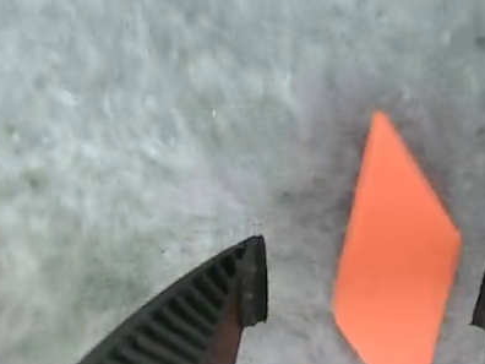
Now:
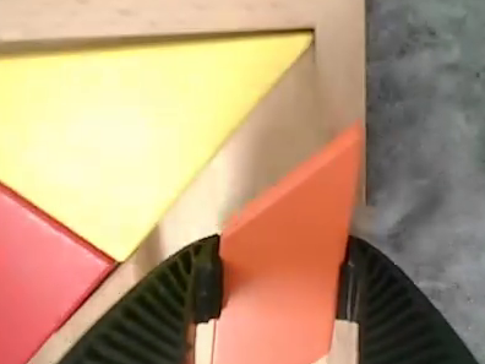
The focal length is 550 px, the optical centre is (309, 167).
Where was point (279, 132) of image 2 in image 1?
out of view
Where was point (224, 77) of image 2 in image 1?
out of view
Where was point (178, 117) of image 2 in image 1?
out of view
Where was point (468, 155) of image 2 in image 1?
[73, 290]
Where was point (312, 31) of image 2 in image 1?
out of view
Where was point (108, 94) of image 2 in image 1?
out of view
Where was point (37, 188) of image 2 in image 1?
out of view
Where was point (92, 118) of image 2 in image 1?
out of view
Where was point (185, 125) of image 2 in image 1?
out of view
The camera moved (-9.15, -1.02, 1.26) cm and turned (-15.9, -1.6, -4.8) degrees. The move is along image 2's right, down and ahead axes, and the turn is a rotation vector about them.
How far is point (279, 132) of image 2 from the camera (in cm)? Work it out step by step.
In image 1: out of view, so can't triangulate
Estimated depth: about 12.2 cm
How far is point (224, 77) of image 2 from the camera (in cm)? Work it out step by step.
In image 1: out of view, so can't triangulate
Estimated depth: about 11.5 cm
